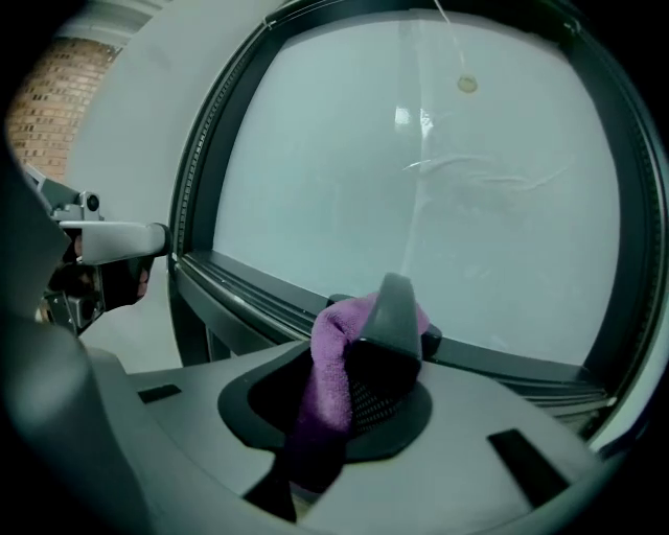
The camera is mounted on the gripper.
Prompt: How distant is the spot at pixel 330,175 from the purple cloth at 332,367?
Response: 8 inches

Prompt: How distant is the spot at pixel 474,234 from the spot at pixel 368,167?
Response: 6 inches

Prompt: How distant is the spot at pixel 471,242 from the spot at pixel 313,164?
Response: 9 inches

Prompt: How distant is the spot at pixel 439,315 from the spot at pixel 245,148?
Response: 17 inches

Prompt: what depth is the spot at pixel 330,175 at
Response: 8 inches

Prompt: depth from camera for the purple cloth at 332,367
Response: 4 inches

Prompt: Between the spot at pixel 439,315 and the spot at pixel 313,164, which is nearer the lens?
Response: the spot at pixel 439,315

